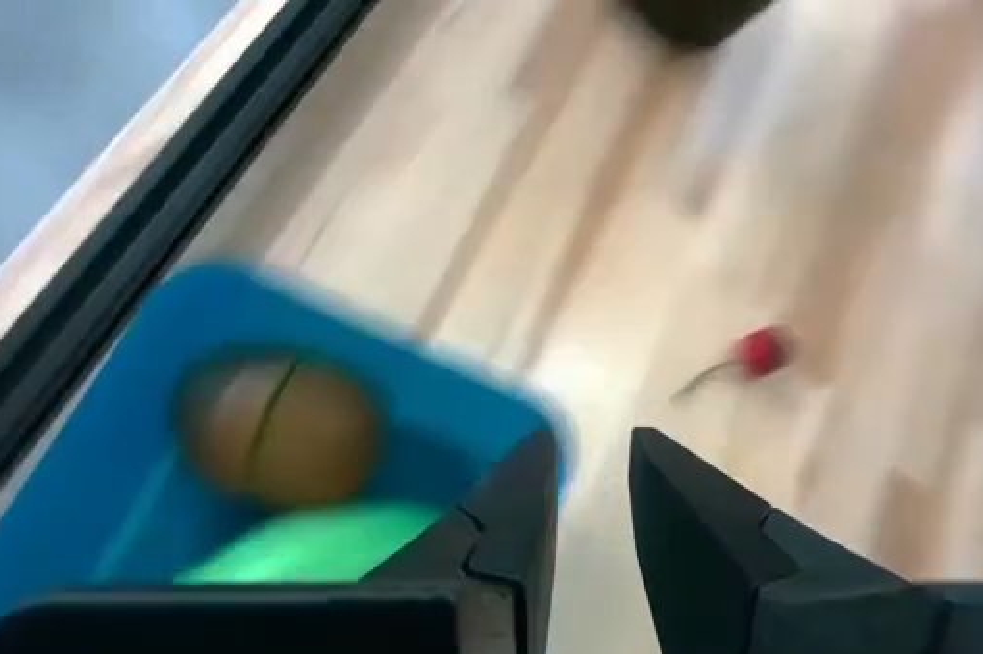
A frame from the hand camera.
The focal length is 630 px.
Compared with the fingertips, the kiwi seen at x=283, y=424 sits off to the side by 0.089 m left.
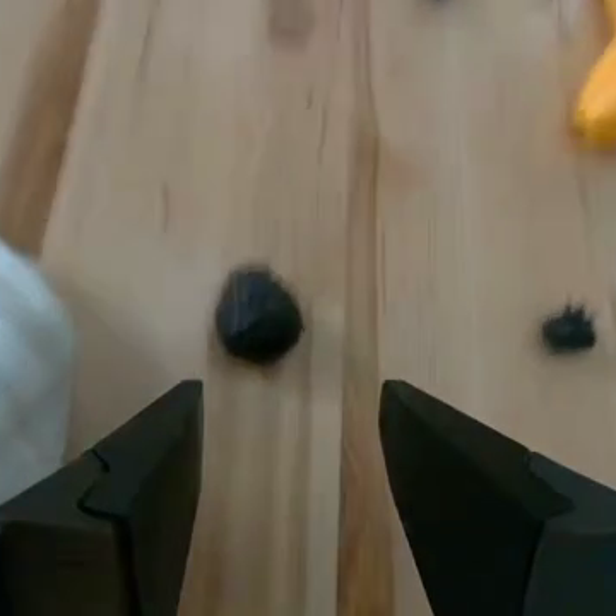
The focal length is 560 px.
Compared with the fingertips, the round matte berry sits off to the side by 0.008 m left.
